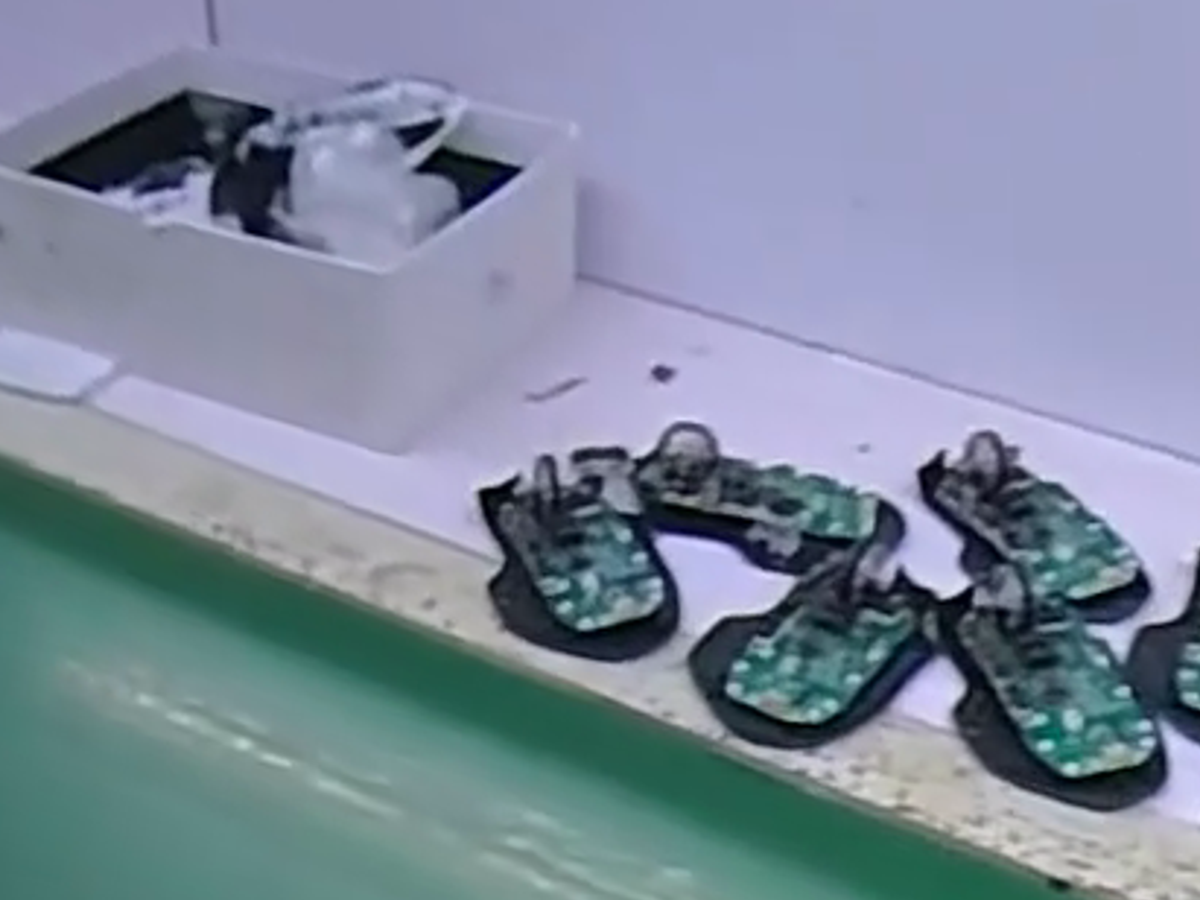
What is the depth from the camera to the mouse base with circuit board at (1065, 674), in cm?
62.8
